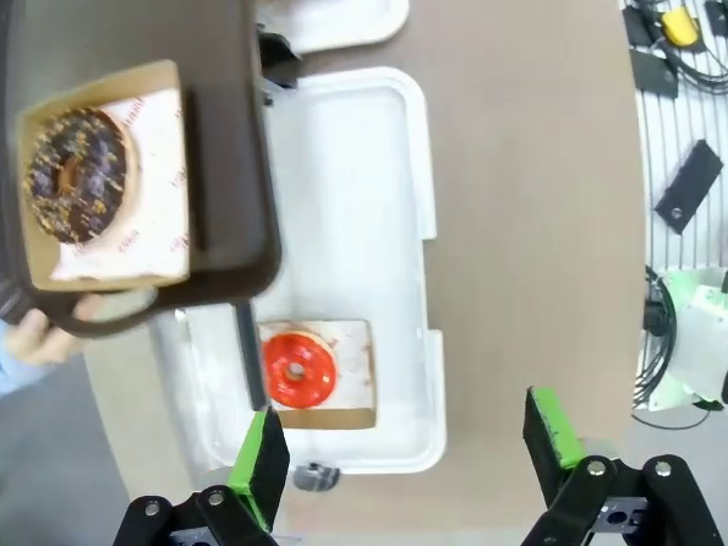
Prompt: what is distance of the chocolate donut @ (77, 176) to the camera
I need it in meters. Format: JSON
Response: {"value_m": 0.237}

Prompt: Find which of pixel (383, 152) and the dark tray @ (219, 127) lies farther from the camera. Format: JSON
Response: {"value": "pixel (383, 152)"}

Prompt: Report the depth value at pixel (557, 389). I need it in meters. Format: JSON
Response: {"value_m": 0.487}

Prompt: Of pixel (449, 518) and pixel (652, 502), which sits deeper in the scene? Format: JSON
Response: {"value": "pixel (449, 518)"}

